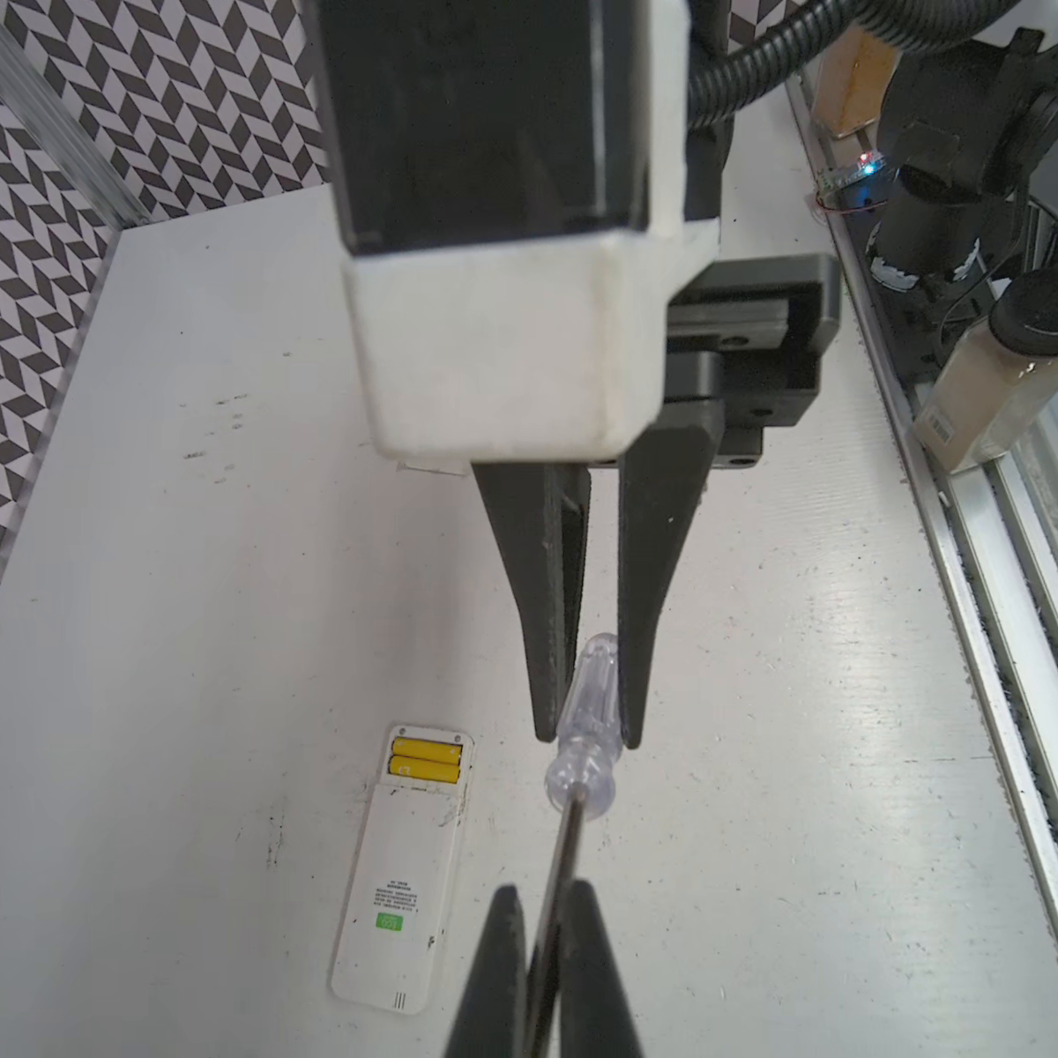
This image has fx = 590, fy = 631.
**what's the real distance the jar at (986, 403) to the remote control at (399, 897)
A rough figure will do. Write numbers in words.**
forty-two centimetres

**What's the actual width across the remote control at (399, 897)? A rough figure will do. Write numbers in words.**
six centimetres

